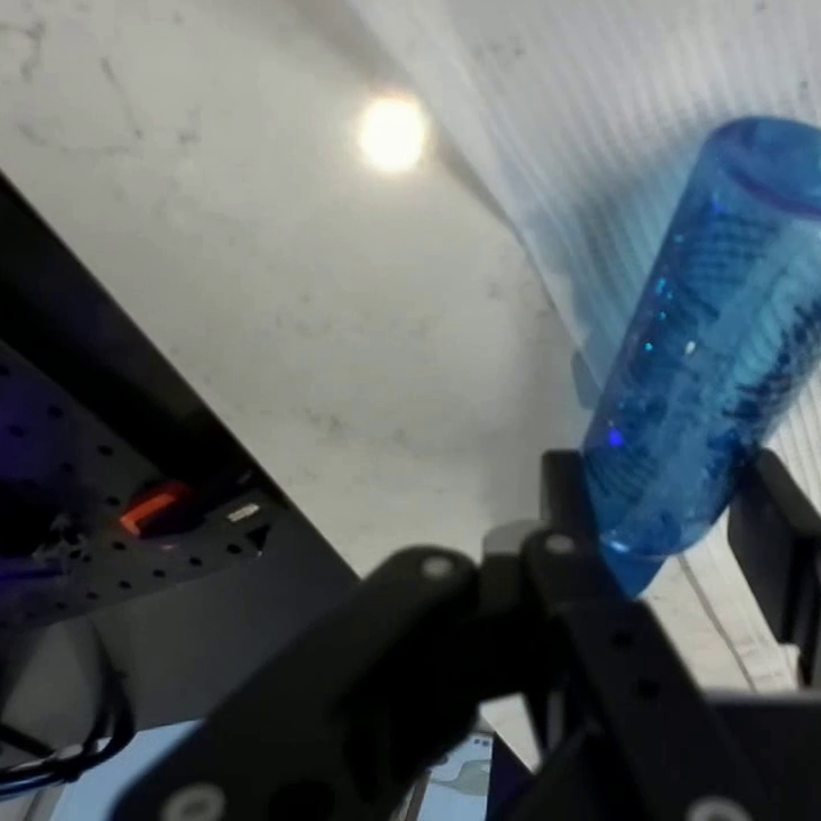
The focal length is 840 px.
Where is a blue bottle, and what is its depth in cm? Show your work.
Pixel: (737, 319)
Edge pixels: (640, 302), (790, 399)
Apparent span = √((790 - 640)² + (399 - 302)²) = 179 px
True span ≈ 3.0 cm
Distance = focal length · true span / apparent span = 840 · 3.0 / 179 = 14.1 cm
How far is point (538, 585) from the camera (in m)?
0.115
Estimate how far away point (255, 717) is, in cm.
9.0
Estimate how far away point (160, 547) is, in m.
0.374
